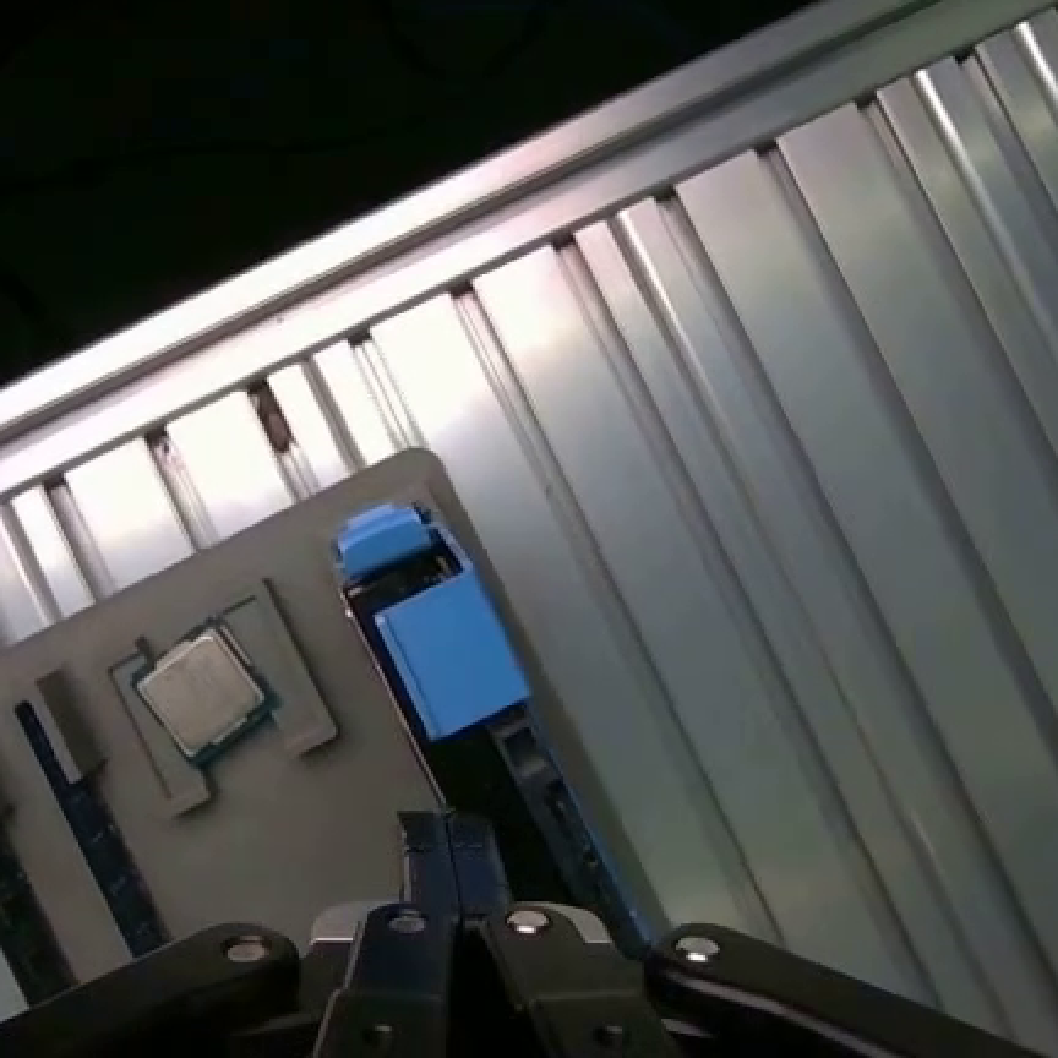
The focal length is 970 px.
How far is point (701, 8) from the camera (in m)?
1.135
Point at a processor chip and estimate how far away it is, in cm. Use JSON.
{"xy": [199, 689], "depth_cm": 31.8}
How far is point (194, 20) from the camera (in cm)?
114.3
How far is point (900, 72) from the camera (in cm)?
34.0
